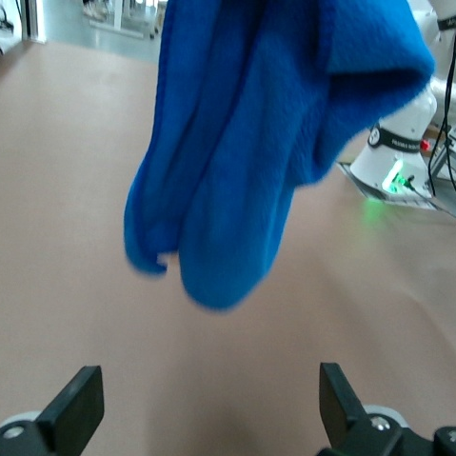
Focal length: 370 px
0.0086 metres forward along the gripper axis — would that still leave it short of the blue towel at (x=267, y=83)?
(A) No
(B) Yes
B
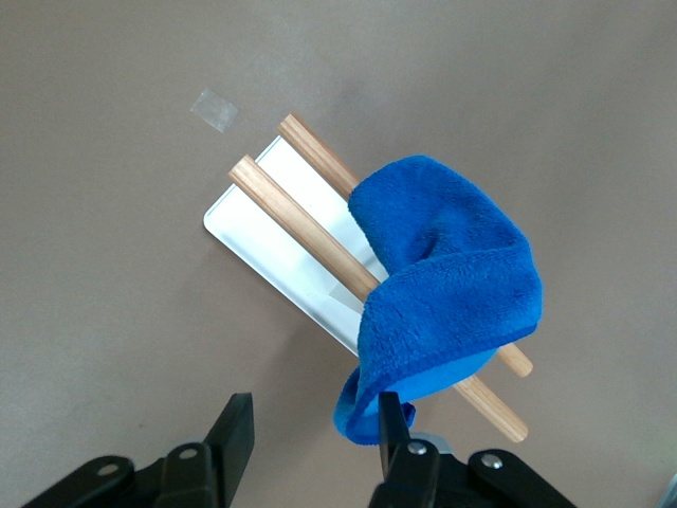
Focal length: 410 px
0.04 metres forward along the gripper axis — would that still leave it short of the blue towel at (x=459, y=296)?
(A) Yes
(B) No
B
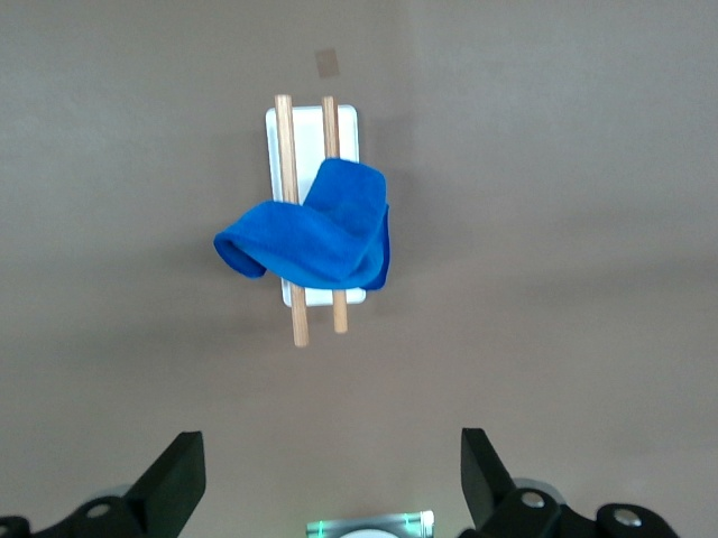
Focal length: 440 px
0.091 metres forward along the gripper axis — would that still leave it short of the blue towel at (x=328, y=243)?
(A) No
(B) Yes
B
